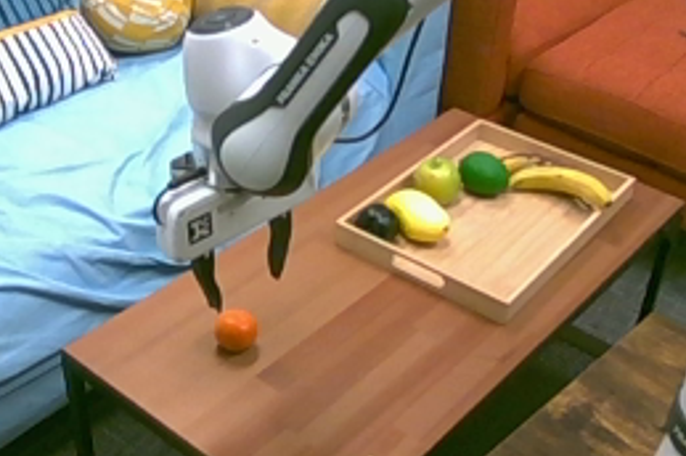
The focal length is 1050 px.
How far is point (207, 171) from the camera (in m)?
1.098
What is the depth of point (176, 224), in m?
1.094
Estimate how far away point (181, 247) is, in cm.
111.3
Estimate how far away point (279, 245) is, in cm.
122.1
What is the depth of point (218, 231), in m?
1.138
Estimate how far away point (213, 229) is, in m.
1.131
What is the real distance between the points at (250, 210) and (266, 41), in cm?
21.5
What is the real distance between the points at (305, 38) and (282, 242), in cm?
38.2
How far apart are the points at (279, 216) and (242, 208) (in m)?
0.068
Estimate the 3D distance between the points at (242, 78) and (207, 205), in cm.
15.2
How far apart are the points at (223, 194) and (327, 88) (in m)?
0.258
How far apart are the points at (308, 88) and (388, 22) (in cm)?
9.3
